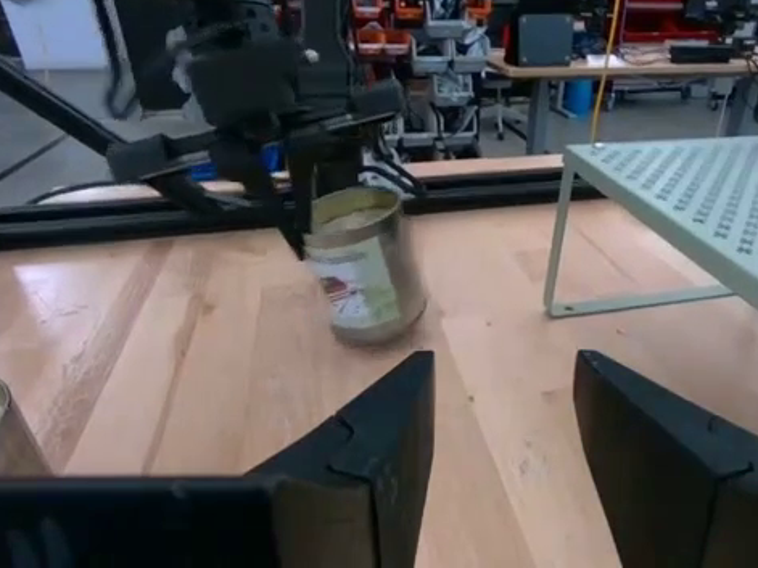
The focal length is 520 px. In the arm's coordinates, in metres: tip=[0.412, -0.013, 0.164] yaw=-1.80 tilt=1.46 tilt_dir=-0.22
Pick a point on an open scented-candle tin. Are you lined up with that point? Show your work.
Open scented-candle tin: at (362, 264)
Going straight down, the gripper lands: below the picture
Error right in the picture ≈ -0.072 m
Error up in the picture ≈ 0.220 m
Picture right, in the arm's axes = (cos(yaw), sin(yaw)) = (cos(-1.80), sin(-1.80)) = (-0.227, -0.974)
Picture up, in the arm's axes = (-sin(yaw), cos(yaw)) = (0.974, -0.227)
Move = error right × picture right + error up × picture up = -0.072 × (-0.227, -0.974) + 0.220 × (0.974, -0.227) = (0.231, 0.020) m
Goal = tip + move = (0.412, -0.013) + (0.231, 0.020) = (0.643, 0.007) m
Length of the move = √(0.231² + 0.020²) = 0.232 m
Lined up (within 0.02 m)? 0.232 ≥ 0.02, so no
